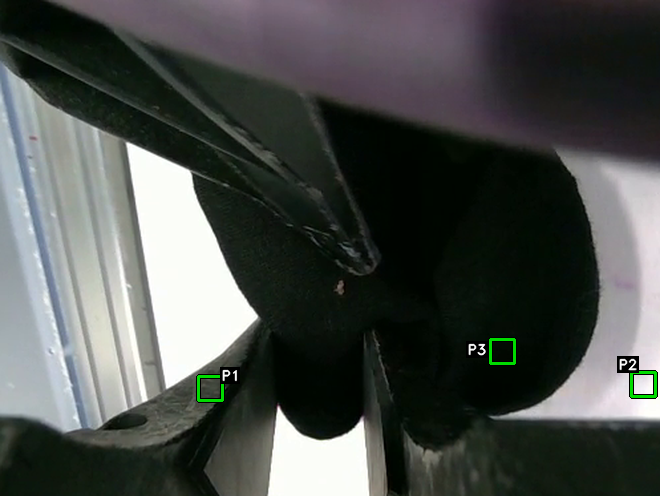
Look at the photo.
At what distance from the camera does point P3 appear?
The range from the camera to point P3 is 12.8 centimetres.

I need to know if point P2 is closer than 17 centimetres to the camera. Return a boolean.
true

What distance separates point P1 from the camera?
Measured from the camera, point P1 is 9.0 centimetres away.

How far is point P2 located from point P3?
The direct distance between point P2 and point P3 works out to 3.6 centimetres.

